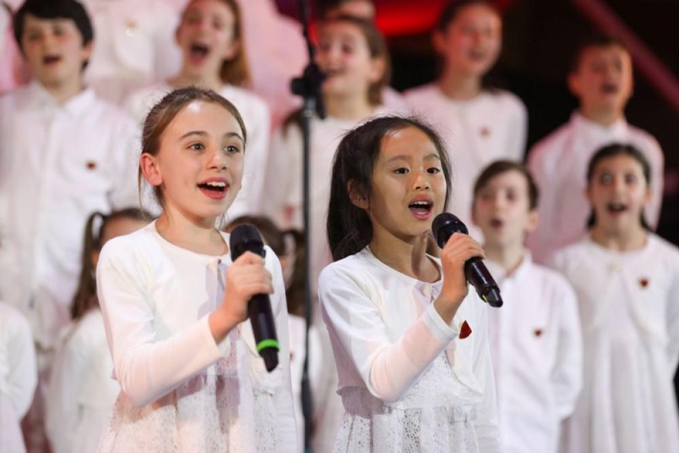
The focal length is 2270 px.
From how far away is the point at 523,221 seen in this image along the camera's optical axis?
7.65 meters

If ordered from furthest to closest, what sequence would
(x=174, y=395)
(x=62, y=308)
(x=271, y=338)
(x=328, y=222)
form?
(x=62, y=308) → (x=328, y=222) → (x=174, y=395) → (x=271, y=338)

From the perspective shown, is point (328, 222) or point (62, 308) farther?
point (62, 308)

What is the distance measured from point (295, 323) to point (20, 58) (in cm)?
179

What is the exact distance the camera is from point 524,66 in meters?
12.0

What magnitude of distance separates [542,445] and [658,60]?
16.5 ft

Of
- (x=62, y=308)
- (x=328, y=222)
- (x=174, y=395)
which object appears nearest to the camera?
(x=174, y=395)

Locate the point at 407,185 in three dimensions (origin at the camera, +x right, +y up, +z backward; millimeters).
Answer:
(127, 77, -4211)

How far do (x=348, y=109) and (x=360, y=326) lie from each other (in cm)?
452

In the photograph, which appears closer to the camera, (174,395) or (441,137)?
(174,395)

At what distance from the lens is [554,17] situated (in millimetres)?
11867

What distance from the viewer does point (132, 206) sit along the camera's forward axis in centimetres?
712

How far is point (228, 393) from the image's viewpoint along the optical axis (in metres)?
3.88

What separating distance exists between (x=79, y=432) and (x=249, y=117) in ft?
6.27

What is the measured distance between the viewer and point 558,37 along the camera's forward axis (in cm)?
1188

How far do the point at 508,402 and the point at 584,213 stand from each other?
5.77 feet

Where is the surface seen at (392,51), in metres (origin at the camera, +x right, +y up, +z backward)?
(0.27, 0.88, -11.38)

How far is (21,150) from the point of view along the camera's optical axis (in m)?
7.41

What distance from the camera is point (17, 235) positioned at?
728 cm

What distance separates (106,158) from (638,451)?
201 centimetres

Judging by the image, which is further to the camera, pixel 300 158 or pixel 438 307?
pixel 300 158

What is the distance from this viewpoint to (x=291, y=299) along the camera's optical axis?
25.4 ft

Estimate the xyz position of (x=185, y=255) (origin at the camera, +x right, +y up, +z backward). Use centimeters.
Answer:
(-27, -5, -398)
